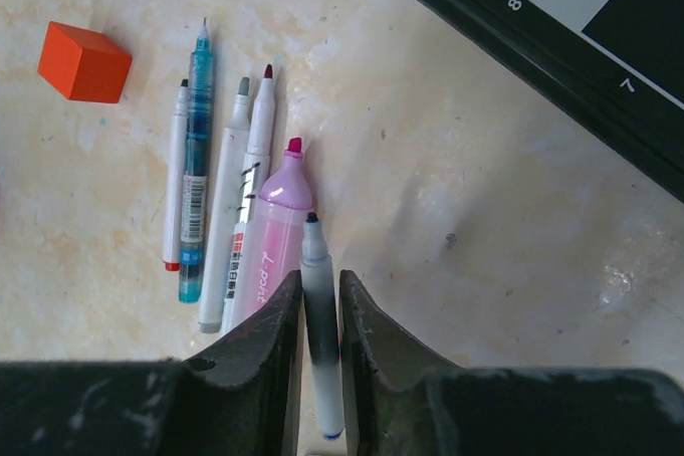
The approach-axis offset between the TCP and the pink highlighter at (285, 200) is 1.2 inches.
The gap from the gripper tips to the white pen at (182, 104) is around 3.9 inches.
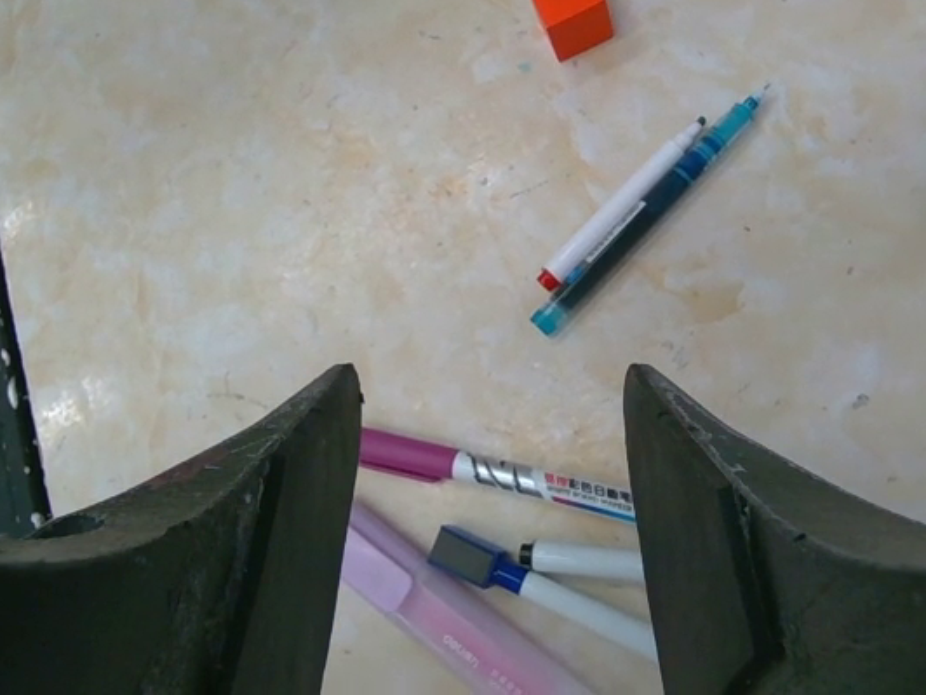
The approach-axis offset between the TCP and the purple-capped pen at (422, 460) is 1.7 inches.
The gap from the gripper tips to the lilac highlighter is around 5.2 inches.
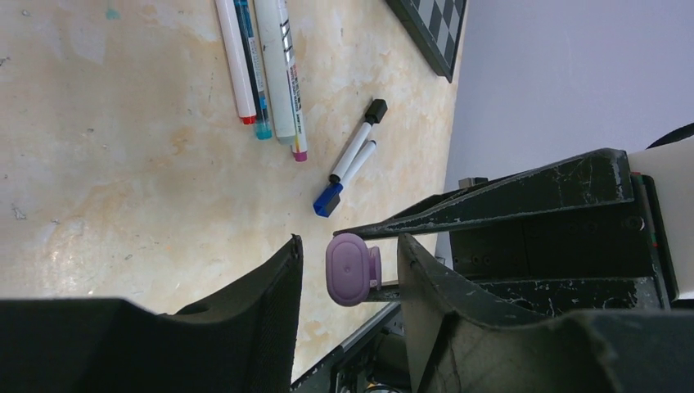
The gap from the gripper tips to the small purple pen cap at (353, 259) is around 1.4 inches.
